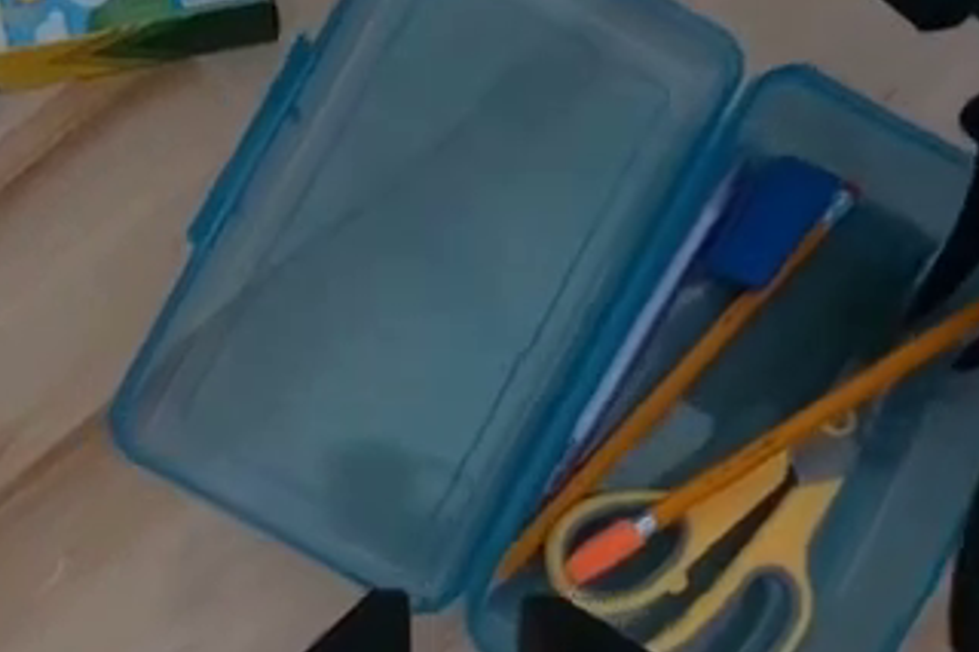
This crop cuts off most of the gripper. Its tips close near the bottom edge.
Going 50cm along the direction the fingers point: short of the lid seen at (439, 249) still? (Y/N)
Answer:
N
